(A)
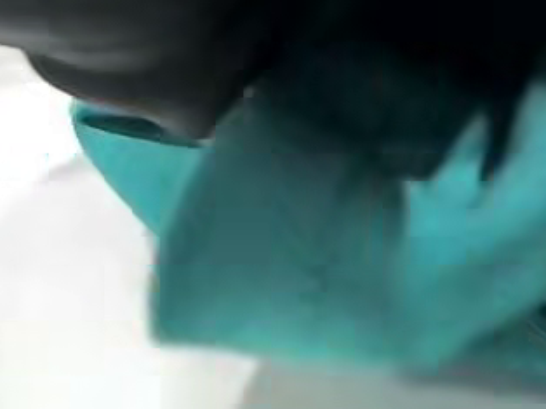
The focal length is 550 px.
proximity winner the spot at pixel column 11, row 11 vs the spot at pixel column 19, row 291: The spot at pixel column 11, row 11.
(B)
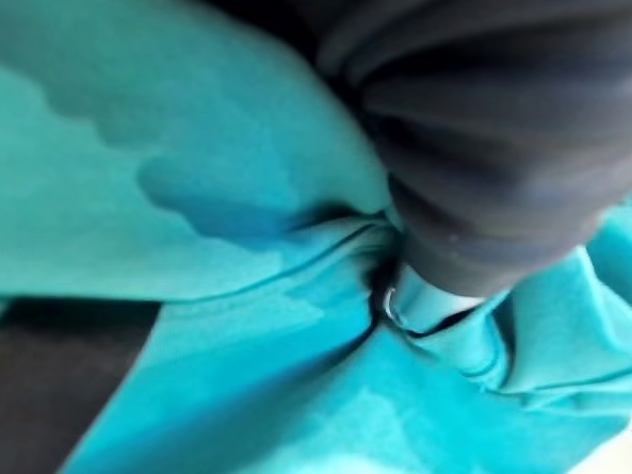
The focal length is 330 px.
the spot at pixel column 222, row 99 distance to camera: 9.1 centimetres.
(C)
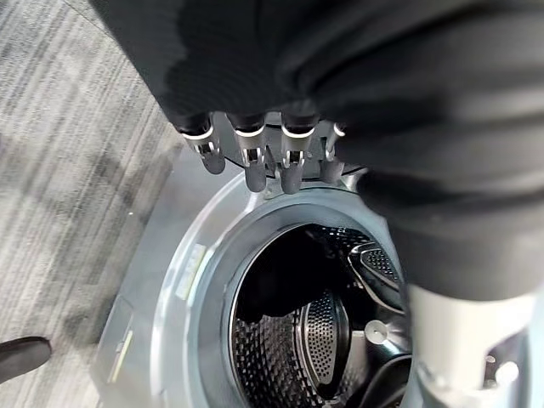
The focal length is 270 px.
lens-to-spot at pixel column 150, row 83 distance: 8.3 centimetres.
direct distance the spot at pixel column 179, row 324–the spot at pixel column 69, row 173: 31.4 centimetres.
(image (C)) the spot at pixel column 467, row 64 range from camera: 4.5 centimetres.
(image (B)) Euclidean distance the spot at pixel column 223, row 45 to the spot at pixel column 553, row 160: 7.6 centimetres.
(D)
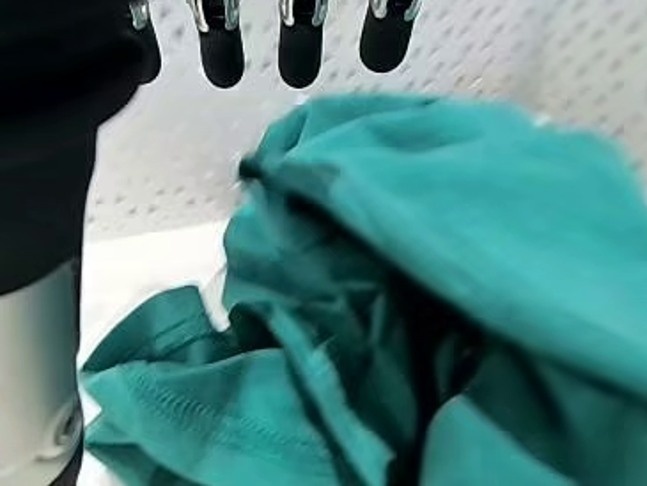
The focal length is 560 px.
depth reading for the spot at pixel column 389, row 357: 17.1 centimetres.
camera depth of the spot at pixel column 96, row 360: 15.7 centimetres.
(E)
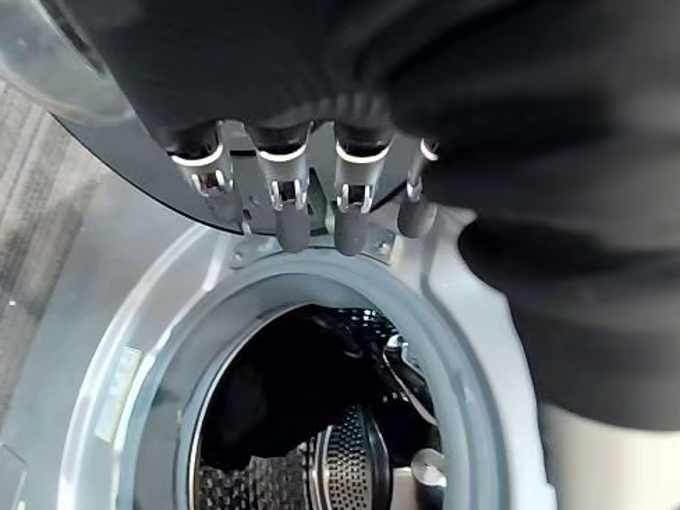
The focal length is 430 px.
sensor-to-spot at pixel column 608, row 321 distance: 6.1 centimetres.
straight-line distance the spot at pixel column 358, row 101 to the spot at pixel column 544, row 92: 3.6 centimetres.
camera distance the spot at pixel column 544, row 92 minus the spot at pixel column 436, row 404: -20.0 centimetres.
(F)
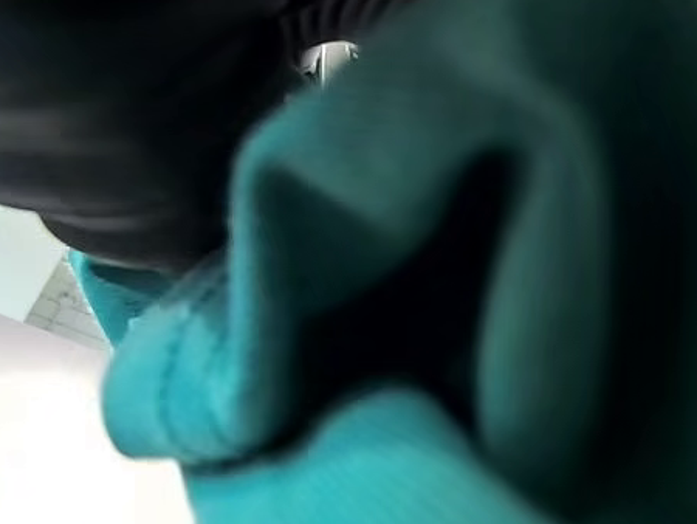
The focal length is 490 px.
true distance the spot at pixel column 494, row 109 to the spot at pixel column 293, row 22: 4.0 centimetres.
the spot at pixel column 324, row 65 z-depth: 9.0 centimetres.
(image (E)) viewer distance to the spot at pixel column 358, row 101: 8.2 centimetres.
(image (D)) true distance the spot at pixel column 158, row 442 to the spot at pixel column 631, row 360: 11.5 centimetres.
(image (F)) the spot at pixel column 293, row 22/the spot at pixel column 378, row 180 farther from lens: The spot at pixel column 293, row 22.
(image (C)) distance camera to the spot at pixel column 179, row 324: 37.7 centimetres.
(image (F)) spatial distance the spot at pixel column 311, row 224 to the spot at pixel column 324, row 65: 5.5 centimetres.
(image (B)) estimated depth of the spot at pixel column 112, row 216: 9.4 centimetres.
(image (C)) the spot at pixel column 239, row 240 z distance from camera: 40.6 centimetres.
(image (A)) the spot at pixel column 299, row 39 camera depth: 8.2 centimetres.
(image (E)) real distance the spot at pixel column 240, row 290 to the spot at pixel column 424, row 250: 18.9 centimetres.
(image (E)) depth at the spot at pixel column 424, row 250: 28.8 centimetres.
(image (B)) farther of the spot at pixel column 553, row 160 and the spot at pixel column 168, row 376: The spot at pixel column 168, row 376.
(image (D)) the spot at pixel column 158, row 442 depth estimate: 15.0 centimetres.
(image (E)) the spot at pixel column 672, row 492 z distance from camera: 6.9 centimetres.
